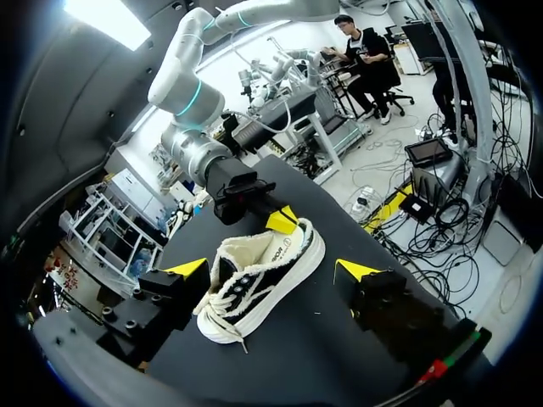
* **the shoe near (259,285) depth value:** 0.207 m.
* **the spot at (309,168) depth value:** 1.849 m.
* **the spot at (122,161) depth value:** 3.294 m.
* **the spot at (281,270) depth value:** 0.216 m.
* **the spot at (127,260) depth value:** 2.163 m.
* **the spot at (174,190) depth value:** 3.368 m.
